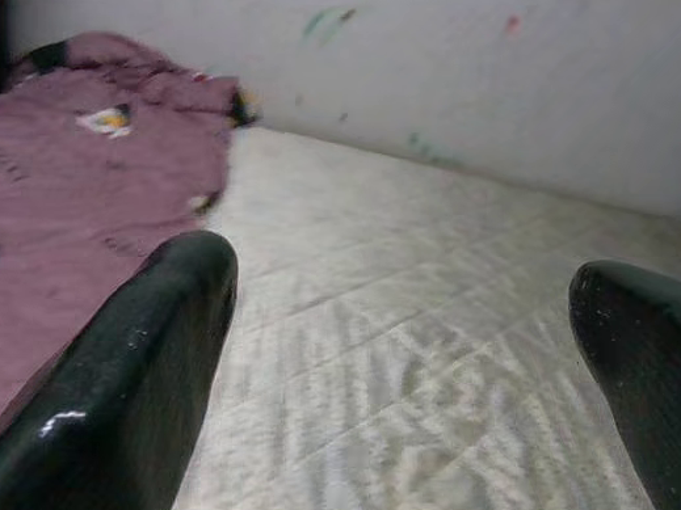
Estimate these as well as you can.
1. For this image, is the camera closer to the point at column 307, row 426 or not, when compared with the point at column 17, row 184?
yes
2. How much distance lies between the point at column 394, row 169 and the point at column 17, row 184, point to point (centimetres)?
77.9 cm
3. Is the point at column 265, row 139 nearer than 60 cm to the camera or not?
no
